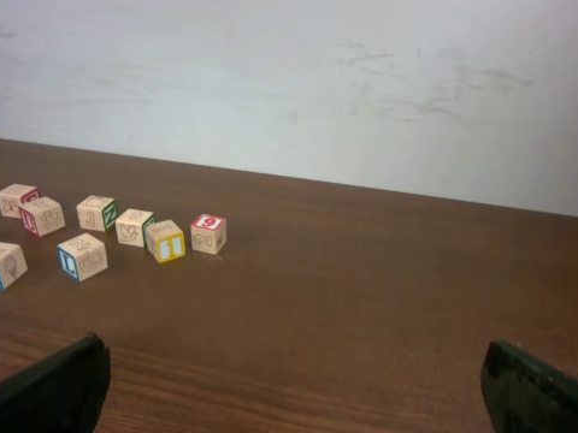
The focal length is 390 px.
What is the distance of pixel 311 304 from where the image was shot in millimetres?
372

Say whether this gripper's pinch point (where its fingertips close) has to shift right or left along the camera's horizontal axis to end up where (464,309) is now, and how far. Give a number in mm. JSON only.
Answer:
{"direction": "right", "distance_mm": 172}

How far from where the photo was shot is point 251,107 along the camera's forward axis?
59.4 centimetres

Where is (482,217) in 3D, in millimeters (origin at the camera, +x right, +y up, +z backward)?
(284, -1, -569)

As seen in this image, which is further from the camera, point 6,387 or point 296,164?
point 296,164

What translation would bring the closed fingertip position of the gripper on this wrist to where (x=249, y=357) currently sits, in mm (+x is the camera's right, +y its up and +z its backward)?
(-32, -78, -216)

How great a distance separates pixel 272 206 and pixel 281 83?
182 millimetres

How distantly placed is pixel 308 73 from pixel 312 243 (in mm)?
253

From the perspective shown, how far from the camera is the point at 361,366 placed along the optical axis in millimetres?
313

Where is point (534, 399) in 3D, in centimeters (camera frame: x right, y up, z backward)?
(4.7, -3.6, -7.4)

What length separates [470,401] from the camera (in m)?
0.291

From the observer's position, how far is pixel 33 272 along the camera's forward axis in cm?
37.9

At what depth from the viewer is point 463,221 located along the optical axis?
55.3 centimetres

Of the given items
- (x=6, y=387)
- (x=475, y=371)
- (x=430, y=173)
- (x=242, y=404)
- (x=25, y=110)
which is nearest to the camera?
(x=6, y=387)

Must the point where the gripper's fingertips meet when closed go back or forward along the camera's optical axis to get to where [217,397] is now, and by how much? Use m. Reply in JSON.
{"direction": "forward", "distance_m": 0.183}

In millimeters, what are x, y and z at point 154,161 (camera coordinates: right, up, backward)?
(-222, 91, -649)

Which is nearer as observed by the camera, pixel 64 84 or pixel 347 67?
pixel 347 67

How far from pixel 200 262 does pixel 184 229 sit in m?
0.072

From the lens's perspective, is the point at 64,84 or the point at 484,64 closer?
the point at 484,64

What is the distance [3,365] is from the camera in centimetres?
28.6

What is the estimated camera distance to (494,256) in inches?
18.69

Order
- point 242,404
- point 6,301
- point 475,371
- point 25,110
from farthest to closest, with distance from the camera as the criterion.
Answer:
point 25,110
point 6,301
point 475,371
point 242,404

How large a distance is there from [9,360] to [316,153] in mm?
457

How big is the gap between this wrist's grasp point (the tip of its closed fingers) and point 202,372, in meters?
0.227

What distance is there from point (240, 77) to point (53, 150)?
0.345 meters

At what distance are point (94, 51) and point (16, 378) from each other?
63.7cm

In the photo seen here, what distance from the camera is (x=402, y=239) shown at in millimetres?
494
